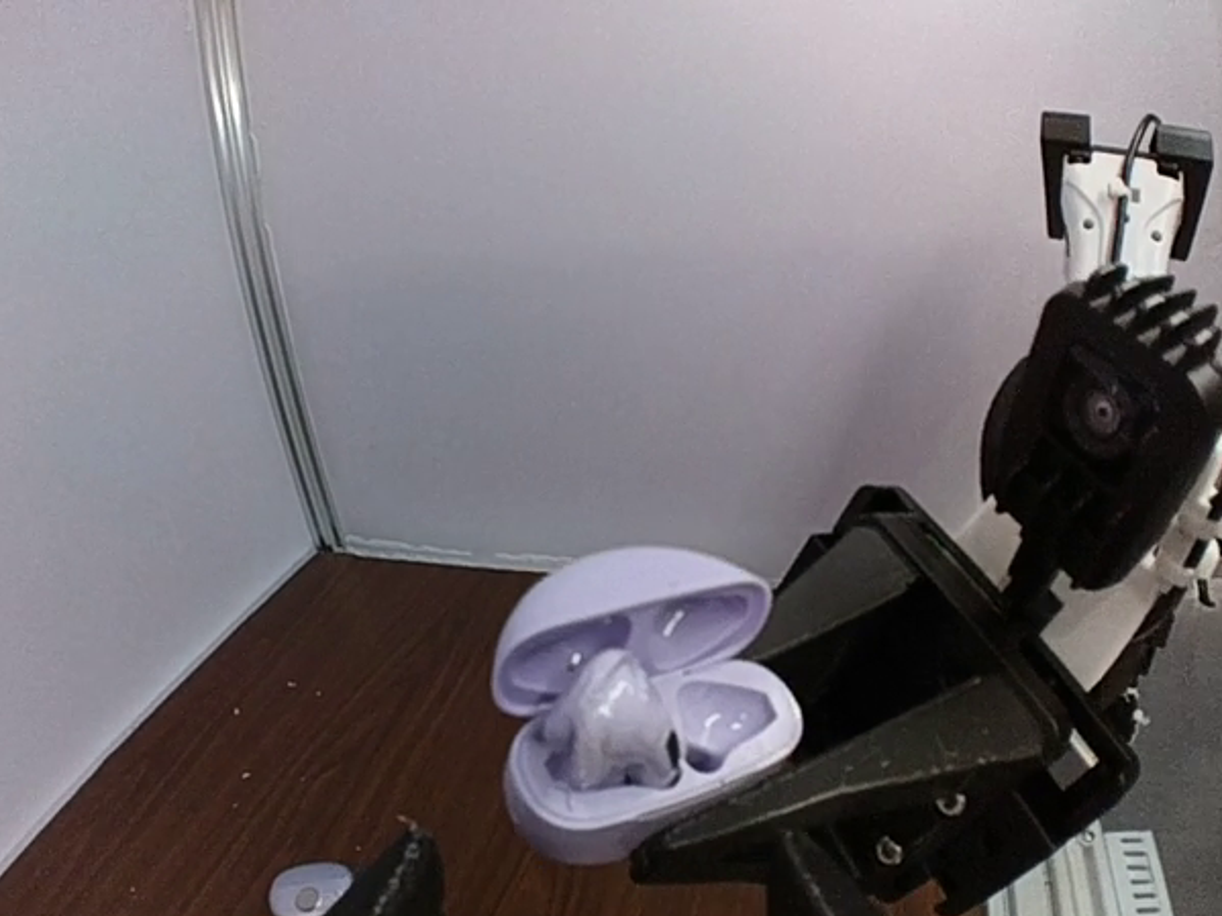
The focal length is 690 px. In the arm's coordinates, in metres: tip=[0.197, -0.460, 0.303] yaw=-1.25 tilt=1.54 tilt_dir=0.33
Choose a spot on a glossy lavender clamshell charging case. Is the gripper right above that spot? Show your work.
Glossy lavender clamshell charging case: at (686, 611)
Spot straight below the gripper: (605, 867)
Gap right in the image ≈ 0.016 m
Gap up in the image ≈ 0.029 m
Image right, in the arm's axes = (cos(yaw), sin(yaw)) = (cos(-1.25), sin(-1.25)) = (0.315, -0.949)
Image up, in the arm's axes = (-sin(yaw), cos(yaw)) = (0.949, 0.315)
Move = gap right × image right + gap up × image up = 0.016 × (0.315, -0.949) + 0.029 × (0.949, 0.315) = (0.033, -0.006) m
Goal = tip + move = (0.197, -0.460) + (0.033, -0.006) = (0.230, -0.466) m
Distance to move = √(0.033² + (-0.006)²) = 0.034 m
Lined up (within 0.02 m)? 0.034 ≥ 0.02, so no
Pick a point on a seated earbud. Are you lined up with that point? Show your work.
Seated earbud: at (608, 729)
Spot straight below the gripper: (605, 867)
Gap right in the image ≈ 0.004 m
Gap up in the image ≈ 0.004 m
Image right, in the arm's axes = (cos(yaw), sin(yaw)) = (cos(-1.25), sin(-1.25)) = (0.315, -0.949)
Image up, in the arm's axes = (-sin(yaw), cos(yaw)) = (0.949, 0.315)
Move = gap right × image right + gap up × image up = 0.004 × (0.315, -0.949) + 0.004 × (0.949, 0.315) = (0.005, -0.003) m
Goal = tip + move = (0.197, -0.460) + (0.005, -0.003) = (0.202, -0.463) m
Distance to move = √(0.005² + (-0.003)²) = 0.006 m
Lined up (within 0.02 m)? 0.006 < 0.02, so yes
